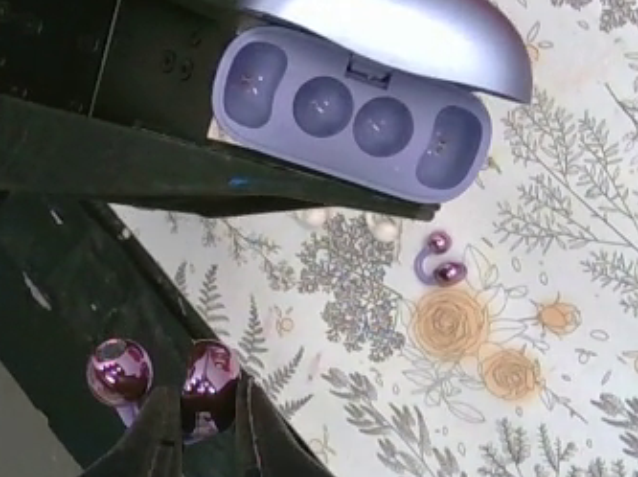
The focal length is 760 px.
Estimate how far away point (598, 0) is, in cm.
37.5
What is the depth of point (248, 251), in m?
0.448
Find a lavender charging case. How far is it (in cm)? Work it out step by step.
Location: (372, 112)
Edges: (247, 28), (483, 107)
Apparent size = sqrt((483 - 247)^2 + (107 - 28)^2) = 249 px
Real size ≈ 5.5 cm
Distance from the camera = focal length * real size / apparent size = 760 * 5.5 / 249 = 16.8 cm
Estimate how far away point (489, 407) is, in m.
0.407
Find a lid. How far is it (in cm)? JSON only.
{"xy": [393, 12], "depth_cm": 14.1}
